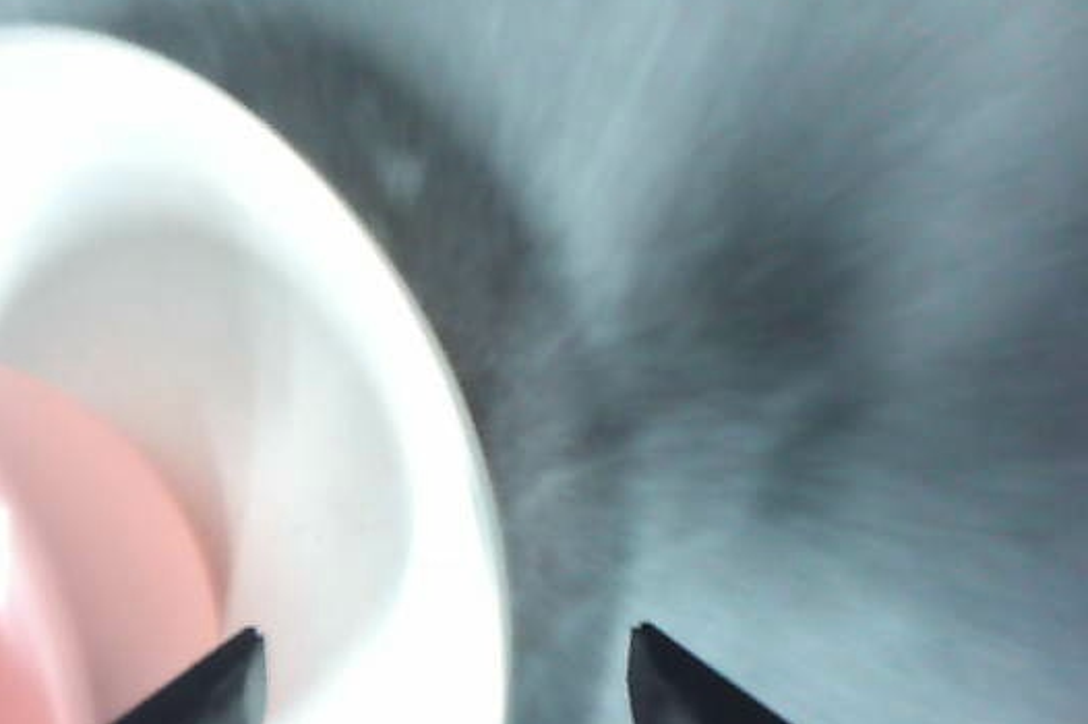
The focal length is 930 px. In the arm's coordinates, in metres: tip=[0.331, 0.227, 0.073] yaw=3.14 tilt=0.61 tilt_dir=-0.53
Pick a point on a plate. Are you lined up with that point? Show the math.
Plate: at (46, 203)
Spot straight below the gripper: (564, 597)
Gap right in the image ≈ -0.104 m
Gap up in the image ≈ 0.069 m
Image right, in the arm's axes = (cos(yaw), sin(yaw)) = (cos(3.14), sin(3.14)) = (-1.000, 0.002)
Image up, in the arm's axes = (-sin(yaw), cos(yaw)) = (-0.002, -1.000)
Move = gap right * image right + gap up * image up = -0.104 * (-1.000, 0.002) + 0.069 * (-0.002, -1.000) = (0.104, -0.069) m
New position = tip + move = (0.331, 0.227) + (0.104, -0.069) = (0.435, 0.158) m
Distance to move = sqrt(0.104^2 + (-0.069)^2) = 0.125 m
Lined up (within 0.02 m)? 0.125 >= 0.02, so no
